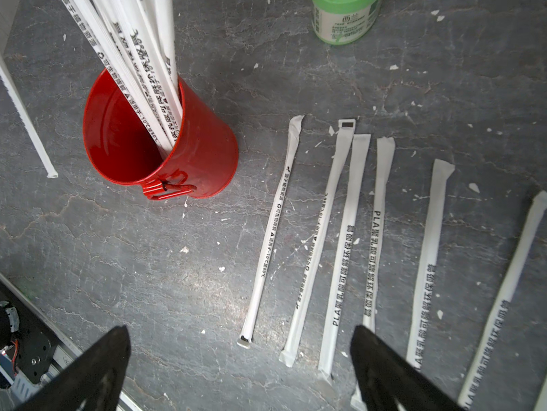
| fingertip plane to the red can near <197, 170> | 123 mm |
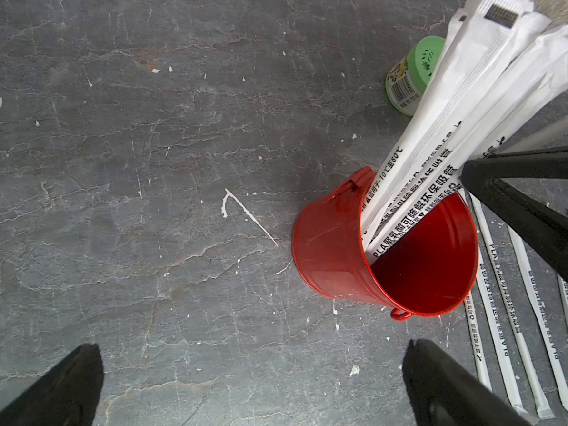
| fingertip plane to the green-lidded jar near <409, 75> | 286 mm |
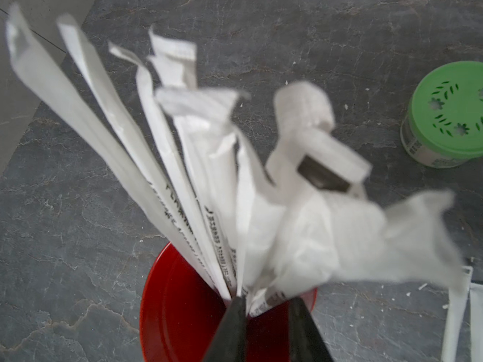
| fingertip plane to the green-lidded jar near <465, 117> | 110 mm |
